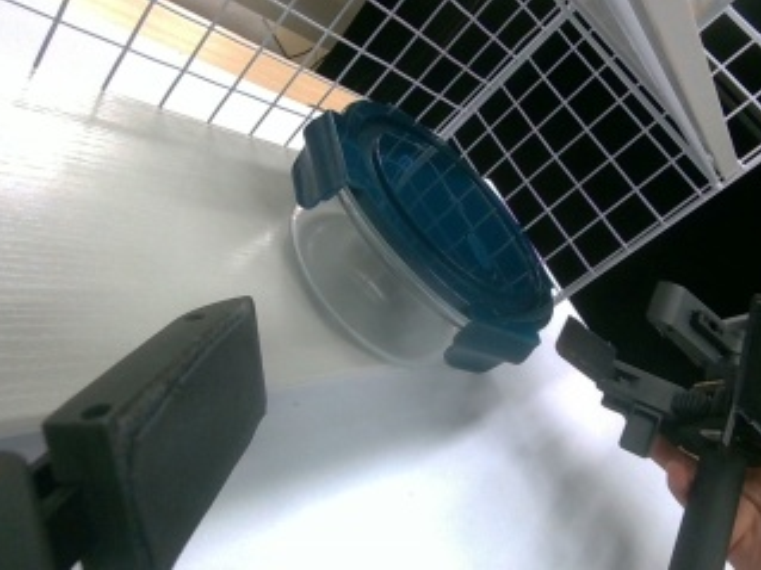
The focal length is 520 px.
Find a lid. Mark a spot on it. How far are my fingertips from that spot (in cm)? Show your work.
Where the fingertips would meet: at (493, 318), depth ≈ 11.4 cm
Lid: at (440, 218), depth ≈ 28.2 cm
Forward = object depth − fingertip depth = 28.2 − 11.4 = 16.8 cm
Right of the fingertips ≈ -1.4 cm
Down from the fingertips ≈ -4.3 cm
Total distance = √(forward² + right² + down²) = √(16.8² + (-1.4)² + (-4.3)²) = 17.4 cm
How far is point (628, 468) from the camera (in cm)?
43.8
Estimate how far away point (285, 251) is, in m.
0.261
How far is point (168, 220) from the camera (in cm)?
21.7
